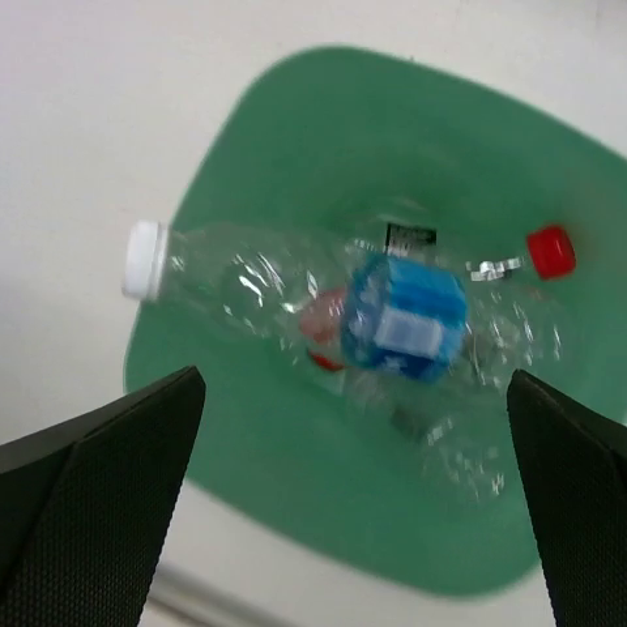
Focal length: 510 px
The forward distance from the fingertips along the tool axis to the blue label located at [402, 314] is 74 mm.
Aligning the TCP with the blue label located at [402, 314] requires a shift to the right.
